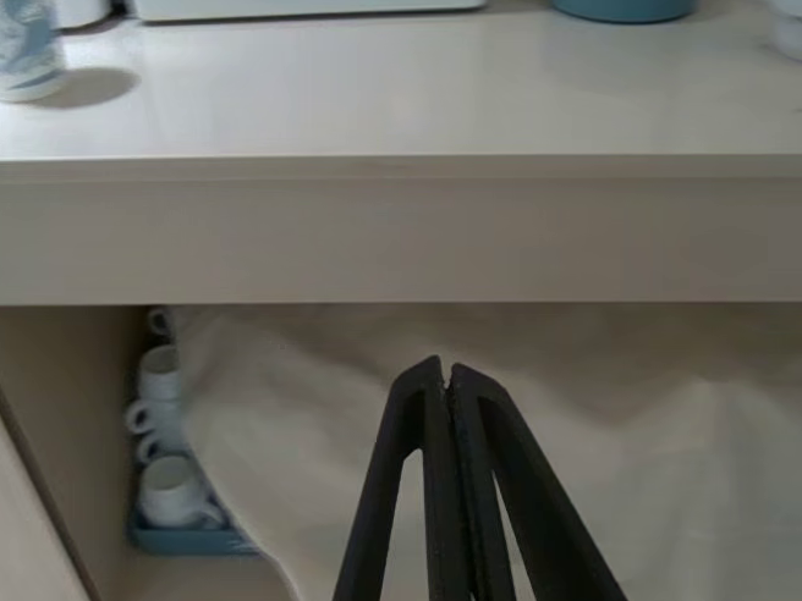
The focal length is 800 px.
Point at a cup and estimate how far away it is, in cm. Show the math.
Position in the image: (177, 506)
Edges: (182, 456), (182, 528)
Size in pixels = 528 − 456 = 72 px
Physical size ≈ 7.6 cm
Depth = focal length × physical size / size in pixels = 800 × 7.6 / 72 = 84.4 cm
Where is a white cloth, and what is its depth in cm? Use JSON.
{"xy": [715, 411], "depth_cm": 72.1}
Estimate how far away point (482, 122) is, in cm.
47.8
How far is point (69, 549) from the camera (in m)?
0.72
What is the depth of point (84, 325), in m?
0.74
